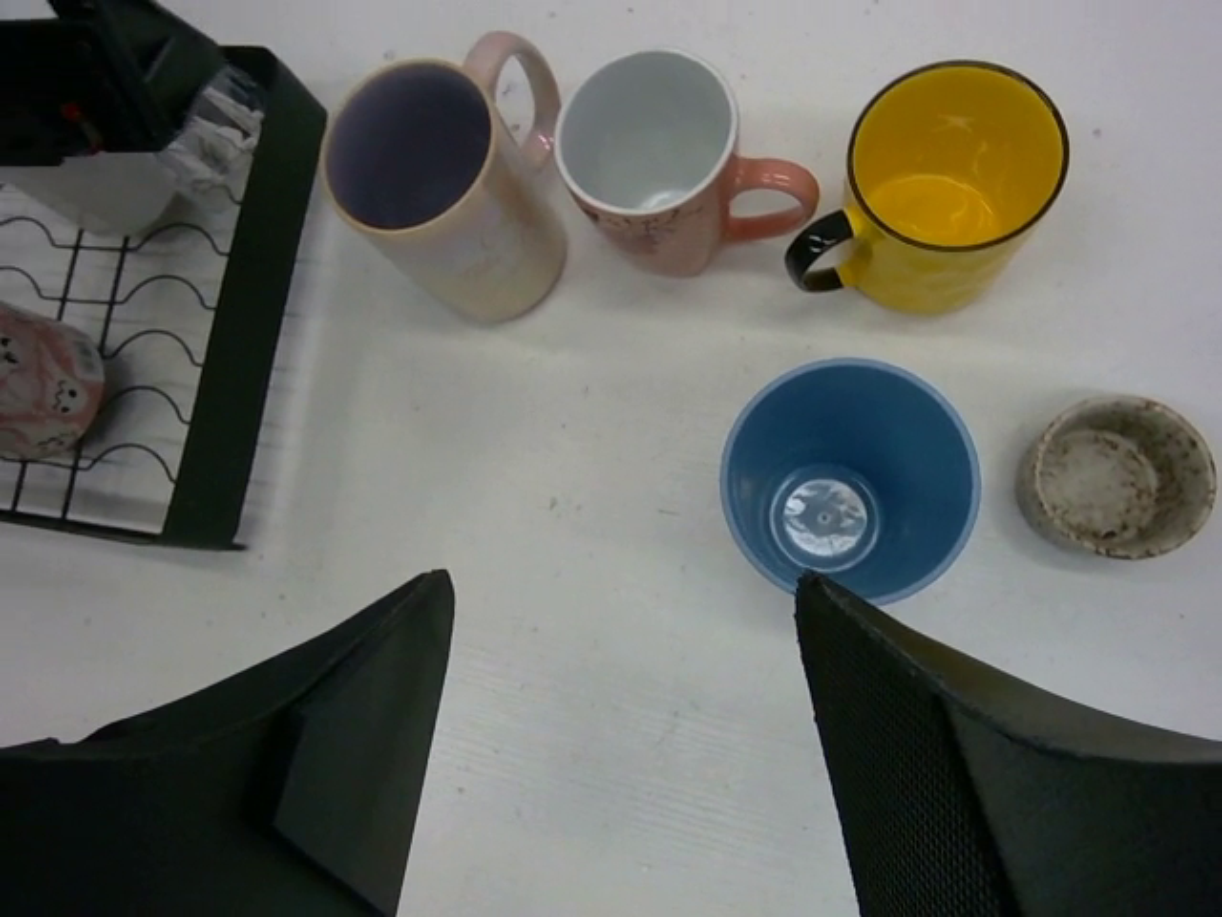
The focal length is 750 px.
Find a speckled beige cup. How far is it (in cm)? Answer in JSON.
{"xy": [1117, 482], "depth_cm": 35.1}
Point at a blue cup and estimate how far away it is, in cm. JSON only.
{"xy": [850, 467], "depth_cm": 36.8}
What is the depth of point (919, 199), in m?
0.389
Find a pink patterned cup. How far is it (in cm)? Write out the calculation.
Pixel: (652, 163)
Opposite edges: (590, 77), (740, 240)
Apparent size = sqrt((740 - 590)^2 + (240 - 77)^2) = 222 px
Physical size: about 10.7 cm
Distance = focal length * physical size / apparent size = 750 * 10.7 / 222 = 36.1 cm
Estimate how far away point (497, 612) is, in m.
0.407
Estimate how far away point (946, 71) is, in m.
0.319
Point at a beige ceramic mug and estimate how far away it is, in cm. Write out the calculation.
Pixel: (426, 170)
Opposite edges: (437, 62), (449, 305)
Apparent size = sqrt((449 - 437)^2 + (305 - 62)^2) = 243 px
Physical size: about 11.4 cm
Distance = focal length * physical size / apparent size = 750 * 11.4 / 243 = 35.2 cm
